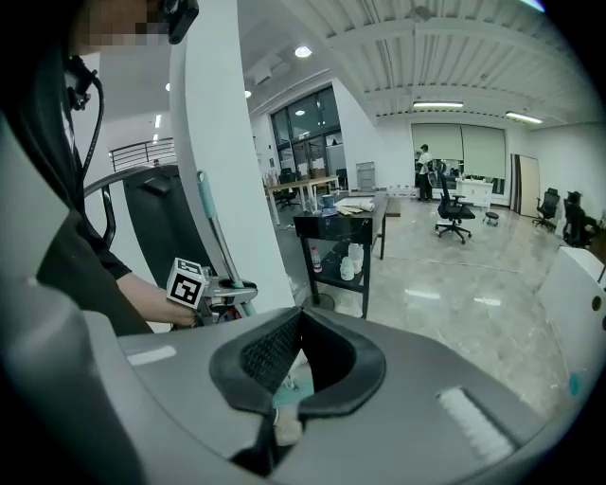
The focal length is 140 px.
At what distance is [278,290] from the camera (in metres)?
0.595

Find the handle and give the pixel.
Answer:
(206, 201)

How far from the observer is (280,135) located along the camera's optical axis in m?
6.224

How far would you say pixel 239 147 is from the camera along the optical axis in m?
0.378

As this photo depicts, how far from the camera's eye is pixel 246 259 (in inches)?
17.78

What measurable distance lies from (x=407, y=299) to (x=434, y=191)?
4414mm

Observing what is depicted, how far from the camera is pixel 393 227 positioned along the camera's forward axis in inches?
98.17

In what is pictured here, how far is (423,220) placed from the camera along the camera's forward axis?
2.527m

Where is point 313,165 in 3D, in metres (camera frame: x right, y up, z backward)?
(0.430, 3.237, -6.037)

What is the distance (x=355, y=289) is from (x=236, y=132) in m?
1.056

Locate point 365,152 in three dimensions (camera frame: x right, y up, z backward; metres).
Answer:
(2.175, 2.973, -4.400)

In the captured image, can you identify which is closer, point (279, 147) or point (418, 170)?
point (418, 170)

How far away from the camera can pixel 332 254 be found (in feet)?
4.532

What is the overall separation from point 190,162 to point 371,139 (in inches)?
219.75

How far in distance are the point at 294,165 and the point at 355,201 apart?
641.9cm

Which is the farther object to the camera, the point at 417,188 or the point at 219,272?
the point at 417,188

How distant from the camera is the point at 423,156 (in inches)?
125.14

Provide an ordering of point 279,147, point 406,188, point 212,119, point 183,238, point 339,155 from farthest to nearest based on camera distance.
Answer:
point 279,147
point 339,155
point 406,188
point 183,238
point 212,119
